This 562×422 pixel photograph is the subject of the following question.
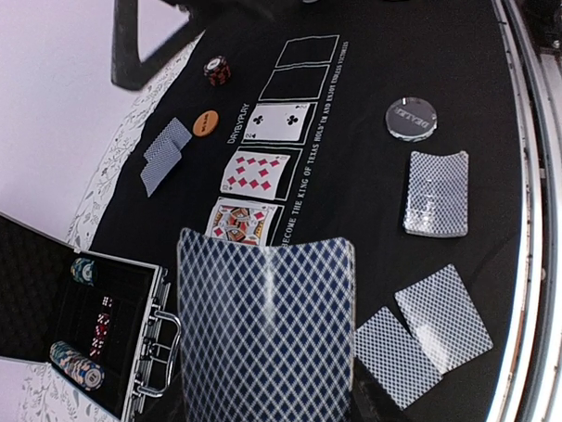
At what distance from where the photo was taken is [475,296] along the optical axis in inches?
9.25

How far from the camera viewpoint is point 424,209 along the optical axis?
278 millimetres

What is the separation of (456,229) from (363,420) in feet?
0.770

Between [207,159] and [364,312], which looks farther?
[207,159]

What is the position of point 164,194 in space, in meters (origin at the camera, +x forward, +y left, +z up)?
(0.448, 0.173, 0.025)

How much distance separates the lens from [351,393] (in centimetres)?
7.1

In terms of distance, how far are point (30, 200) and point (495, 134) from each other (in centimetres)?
72.5

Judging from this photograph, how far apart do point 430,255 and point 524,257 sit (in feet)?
0.305

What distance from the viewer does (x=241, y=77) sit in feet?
1.629

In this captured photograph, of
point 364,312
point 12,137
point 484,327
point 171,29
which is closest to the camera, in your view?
point 484,327

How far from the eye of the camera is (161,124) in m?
0.531

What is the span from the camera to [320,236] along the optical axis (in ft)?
1.054

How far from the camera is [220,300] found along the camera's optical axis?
2.94 inches

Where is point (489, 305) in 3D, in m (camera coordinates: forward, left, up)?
(0.226, -0.181, -0.082)

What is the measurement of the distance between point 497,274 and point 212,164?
37.0 centimetres

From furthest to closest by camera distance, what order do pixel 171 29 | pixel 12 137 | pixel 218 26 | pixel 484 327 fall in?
pixel 171 29
pixel 218 26
pixel 12 137
pixel 484 327

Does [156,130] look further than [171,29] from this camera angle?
No

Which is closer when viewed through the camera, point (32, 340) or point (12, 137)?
point (32, 340)

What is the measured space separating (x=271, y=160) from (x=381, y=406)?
0.341 metres

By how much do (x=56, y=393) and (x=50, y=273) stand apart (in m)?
0.218

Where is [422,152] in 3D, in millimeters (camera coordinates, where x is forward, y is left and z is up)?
(312, -151, 62)

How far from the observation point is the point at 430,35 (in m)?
0.376

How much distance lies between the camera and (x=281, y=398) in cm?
6.9
